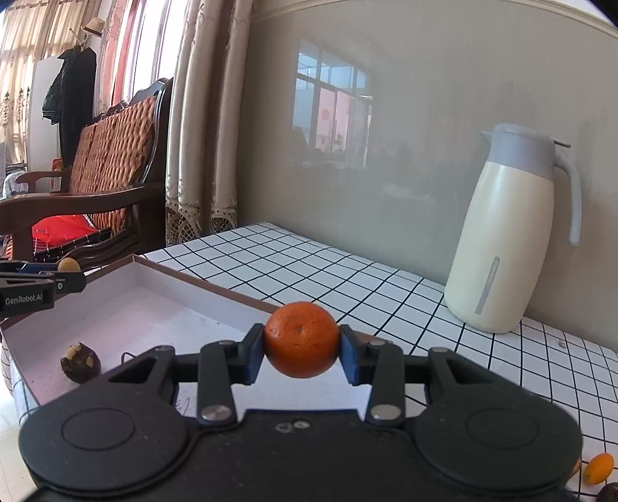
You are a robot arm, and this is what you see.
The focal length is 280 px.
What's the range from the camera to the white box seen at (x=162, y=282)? Approx. 0.328 m
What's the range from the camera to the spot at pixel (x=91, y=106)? Approx. 1.448 m
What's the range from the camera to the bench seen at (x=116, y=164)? Approx. 0.850 m
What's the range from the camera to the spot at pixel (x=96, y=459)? Approx. 0.033 m
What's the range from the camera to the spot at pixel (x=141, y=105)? Approx. 0.751 m
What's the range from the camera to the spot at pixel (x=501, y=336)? Approx. 0.323 m
